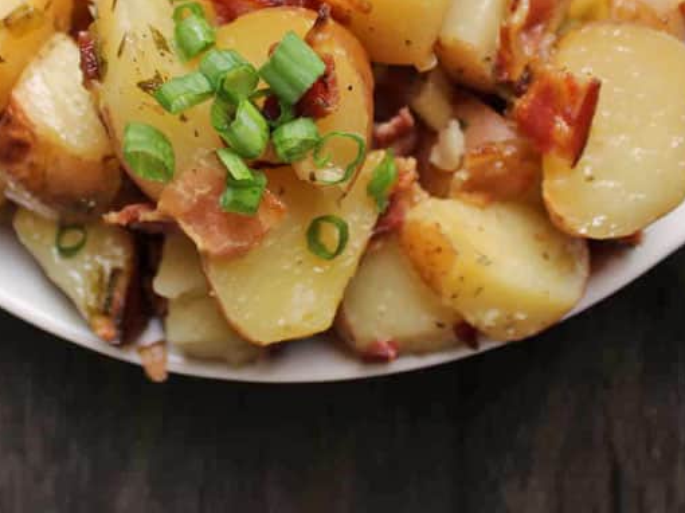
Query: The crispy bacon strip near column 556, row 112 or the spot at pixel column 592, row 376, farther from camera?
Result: the spot at pixel column 592, row 376
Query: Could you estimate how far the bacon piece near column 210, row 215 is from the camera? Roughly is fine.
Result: about 33 cm
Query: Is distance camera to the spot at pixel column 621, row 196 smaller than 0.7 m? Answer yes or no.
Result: yes
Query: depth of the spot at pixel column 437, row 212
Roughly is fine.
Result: about 35 cm
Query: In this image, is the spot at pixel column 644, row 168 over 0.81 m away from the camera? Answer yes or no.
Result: no
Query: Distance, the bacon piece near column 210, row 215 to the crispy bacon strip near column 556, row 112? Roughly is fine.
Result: about 7 cm
